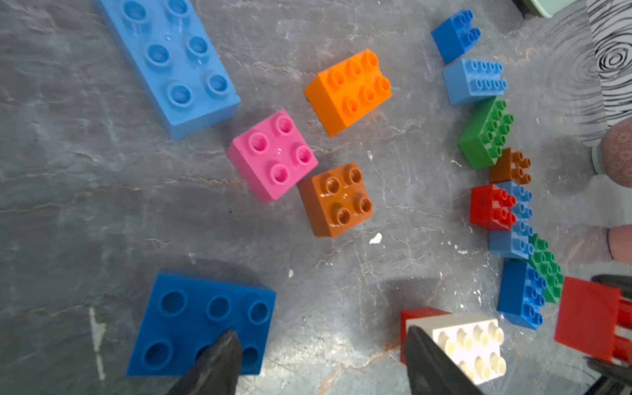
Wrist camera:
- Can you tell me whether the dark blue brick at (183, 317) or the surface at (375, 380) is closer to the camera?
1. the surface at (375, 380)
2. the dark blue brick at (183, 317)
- 2.
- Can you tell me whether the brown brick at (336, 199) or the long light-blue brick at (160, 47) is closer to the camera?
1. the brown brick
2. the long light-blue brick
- 2.
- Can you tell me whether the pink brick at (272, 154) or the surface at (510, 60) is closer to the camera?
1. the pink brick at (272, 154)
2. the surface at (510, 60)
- 1.
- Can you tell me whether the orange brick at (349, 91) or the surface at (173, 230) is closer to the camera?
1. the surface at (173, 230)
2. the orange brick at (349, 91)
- 1.
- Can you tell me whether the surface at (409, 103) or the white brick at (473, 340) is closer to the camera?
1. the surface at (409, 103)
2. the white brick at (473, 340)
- 2.
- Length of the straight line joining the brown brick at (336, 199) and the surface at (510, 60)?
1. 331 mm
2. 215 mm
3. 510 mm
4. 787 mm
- 1.
